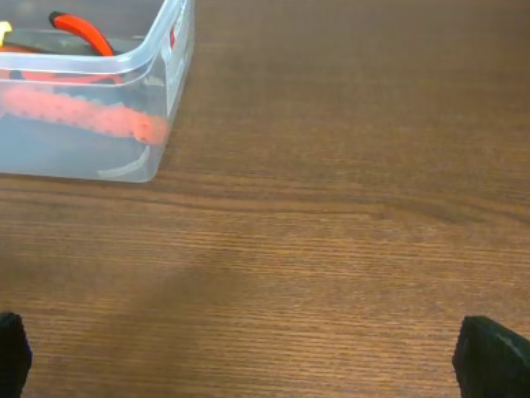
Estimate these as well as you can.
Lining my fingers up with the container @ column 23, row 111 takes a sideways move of 11.5 cm to the left.
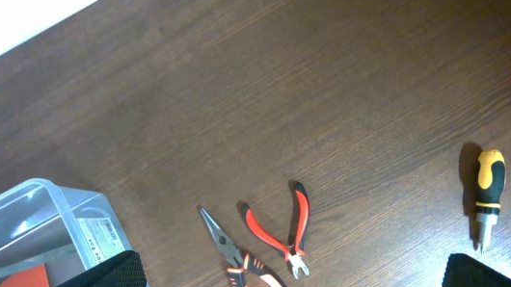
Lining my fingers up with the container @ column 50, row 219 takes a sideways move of 30.0 cm to the left.
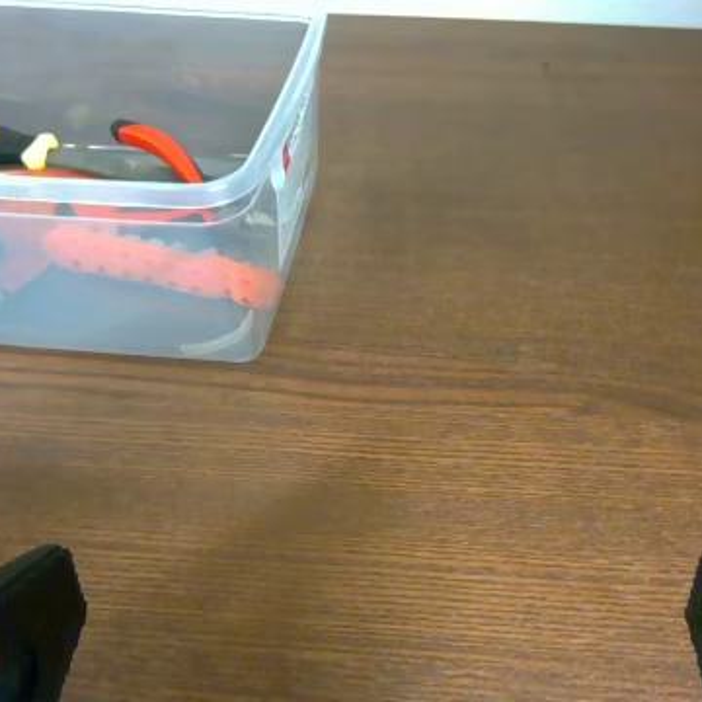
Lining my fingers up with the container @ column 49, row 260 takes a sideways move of 12.5 cm to the left.
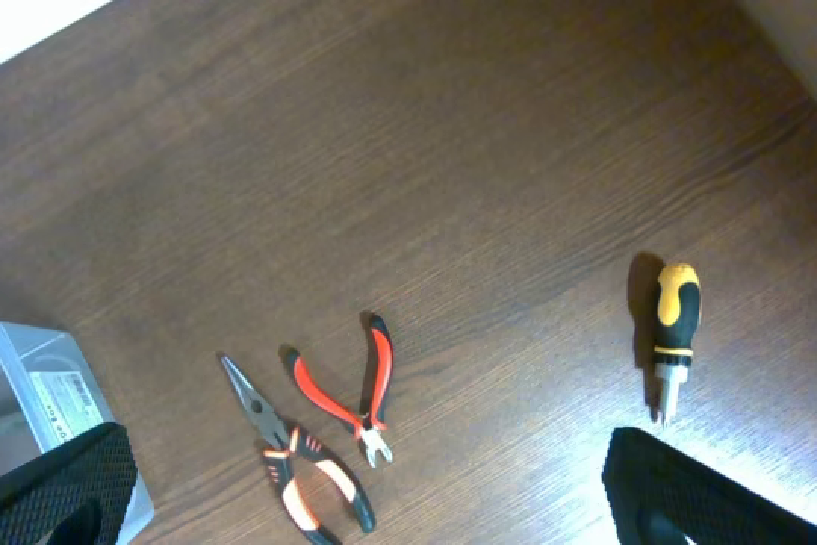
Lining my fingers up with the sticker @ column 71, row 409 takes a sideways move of 19.6 cm to the left.
